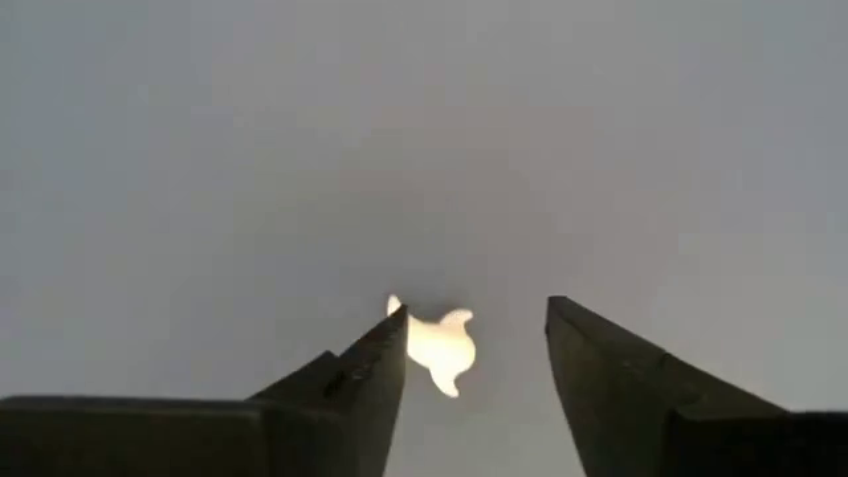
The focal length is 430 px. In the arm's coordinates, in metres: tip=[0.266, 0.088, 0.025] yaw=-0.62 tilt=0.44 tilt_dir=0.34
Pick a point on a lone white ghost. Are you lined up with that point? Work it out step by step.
Lone white ghost: pixel (441, 347)
Spot straight below the gripper: (429, 299)
Offset right in the image ~ 0.002 m
Offset up in the image ~ -0.015 m
Image right, in the arm's axes = (cos(yaw), sin(yaw)) = (cos(-0.62), sin(-0.62)) = (0.814, -0.581)
Image up, in the arm's axes = (-sin(yaw), cos(yaw)) = (0.581, 0.814)
Move = offset right * image right + offset up * image up = 0.002 * (0.814, -0.581) + (-0.015) * (0.581, 0.814) = (-0.007, -0.013) m
Goal = tip + move = (0.266, 0.088) + (-0.007, -0.013) = (0.259, 0.075) m
Length of the move = sqrt((-0.007)**2 + (-0.013)**2) = 0.015 m
Lined up (within 0.02 m)? 0.015 < 0.02, so yes
